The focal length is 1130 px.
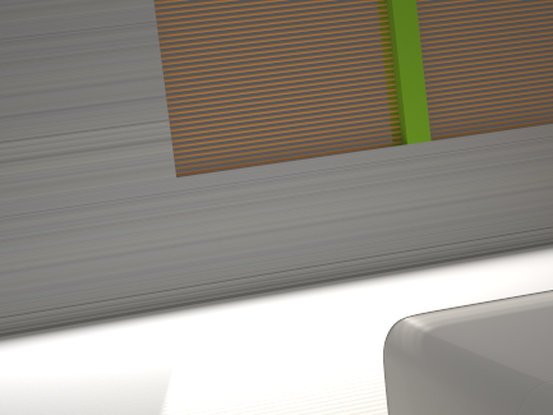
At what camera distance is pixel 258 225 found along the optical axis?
5901mm

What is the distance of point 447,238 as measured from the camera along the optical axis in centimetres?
620

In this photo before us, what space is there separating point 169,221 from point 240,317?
2.26 feet

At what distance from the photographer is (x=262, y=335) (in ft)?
16.4

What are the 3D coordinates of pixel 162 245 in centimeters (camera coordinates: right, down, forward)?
(-58, 20, 577)

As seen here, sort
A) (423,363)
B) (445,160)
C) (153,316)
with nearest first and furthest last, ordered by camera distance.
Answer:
(423,363) → (153,316) → (445,160)

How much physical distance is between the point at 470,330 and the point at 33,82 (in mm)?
3475

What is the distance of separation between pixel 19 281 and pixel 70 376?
3.53 ft

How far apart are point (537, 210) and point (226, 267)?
1776mm

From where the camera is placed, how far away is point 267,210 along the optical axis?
5906 mm

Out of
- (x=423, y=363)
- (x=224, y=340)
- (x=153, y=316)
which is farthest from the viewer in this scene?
(x=153, y=316)

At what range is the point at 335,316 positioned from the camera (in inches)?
205

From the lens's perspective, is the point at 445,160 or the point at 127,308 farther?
the point at 445,160

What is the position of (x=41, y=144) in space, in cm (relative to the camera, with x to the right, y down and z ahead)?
(-117, -31, 556)

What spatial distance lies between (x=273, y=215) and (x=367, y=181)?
1.77 feet

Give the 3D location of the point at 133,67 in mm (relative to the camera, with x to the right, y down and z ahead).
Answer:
(-722, -709, 5648)

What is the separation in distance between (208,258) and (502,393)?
3.71 meters

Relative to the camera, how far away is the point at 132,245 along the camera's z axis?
573 centimetres

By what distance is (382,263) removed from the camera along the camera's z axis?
611cm

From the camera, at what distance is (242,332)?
509 cm

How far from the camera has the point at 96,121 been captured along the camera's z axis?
18.4 ft

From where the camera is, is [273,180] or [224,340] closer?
[224,340]

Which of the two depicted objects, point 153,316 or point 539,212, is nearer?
point 153,316
